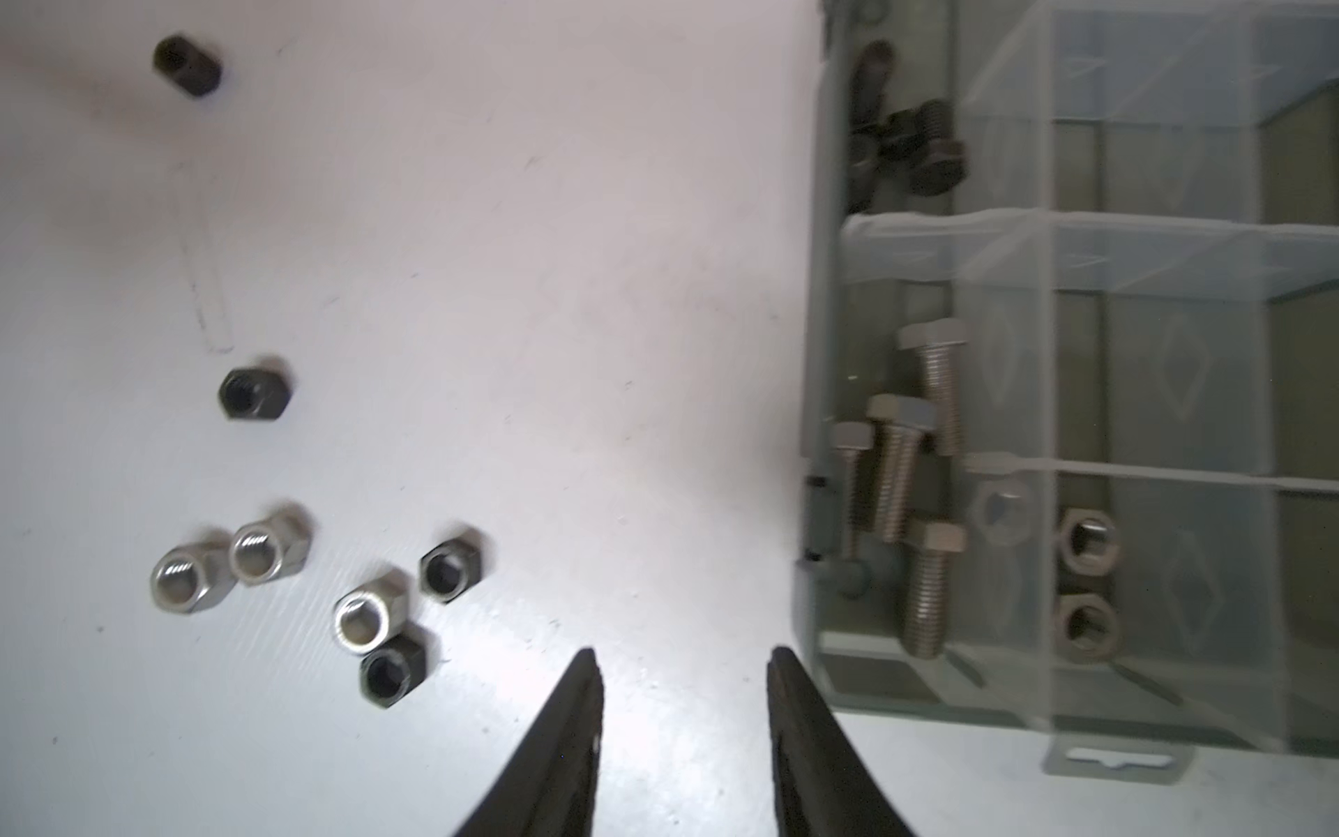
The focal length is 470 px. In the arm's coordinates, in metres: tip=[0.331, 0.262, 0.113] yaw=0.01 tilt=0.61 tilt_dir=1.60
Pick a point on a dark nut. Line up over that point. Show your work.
Dark nut: at (392, 669)
Going straight down, the gripper lands at: (684, 573)
Offset right in the picture: about -0.120 m
Offset up in the picture: about -0.036 m
Picture right, in the arm's axes = (cos(yaw), sin(yaw)) = (cos(0.01), sin(0.01)) = (1.000, 0.010)
Picture up, in the arm's axes = (-sin(yaw), cos(yaw)) = (-0.010, 1.000)
Move = offset right * picture right + offset up * picture up = -0.120 * (1.000, 0.010) + (-0.036) * (-0.010, 1.000) = (-0.120, -0.037) m
Goal = tip + move = (0.331, 0.262) + (-0.120, -0.037) = (0.211, 0.225) m
Distance to move = sqrt((-0.120)^2 + (-0.037)^2) = 0.126 m
Lined up before moving (within 0.02 m)? 0.126 >= 0.02, so no
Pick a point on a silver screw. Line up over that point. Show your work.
Silver screw: at (904, 413)
Going straight down, the gripper lands at: (684, 573)
Offset right in the picture: about 0.079 m
Offset up in the picture: about 0.058 m
Picture right, in the arm's axes = (cos(yaw), sin(yaw)) = (cos(0.01), sin(0.01)) = (1.000, 0.010)
Picture up, in the arm's axes = (-sin(yaw), cos(yaw)) = (-0.010, 1.000)
Move = offset right * picture right + offset up * picture up = 0.079 * (1.000, 0.010) + 0.058 * (-0.010, 1.000) = (0.078, 0.059) m
Goal = tip + move = (0.331, 0.262) + (0.078, 0.059) = (0.409, 0.321) m
Distance to move = sqrt(0.078^2 + 0.059^2) = 0.098 m
Lined up before moving (within 0.02 m)? 0.098 >= 0.02, so no
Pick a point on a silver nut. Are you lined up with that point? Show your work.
Silver nut: at (192, 579)
Going straight down, the gripper lands at: (684, 573)
Offset right in the picture: about -0.209 m
Offset up in the picture: about -0.003 m
Picture right, in the arm's axes = (cos(yaw), sin(yaw)) = (cos(0.01), sin(0.01)) = (1.000, 0.010)
Picture up, in the arm's axes = (-sin(yaw), cos(yaw)) = (-0.010, 1.000)
Move = offset right * picture right + offset up * picture up = -0.209 * (1.000, 0.010) + (-0.003) * (-0.010, 1.000) = (-0.209, -0.005) m
Goal = tip + move = (0.331, 0.262) + (-0.209, -0.005) = (0.122, 0.257) m
Distance to move = sqrt((-0.209)^2 + (-0.005)^2) = 0.209 m
Lined up (within 0.02 m)? 0.209 >= 0.02, so no
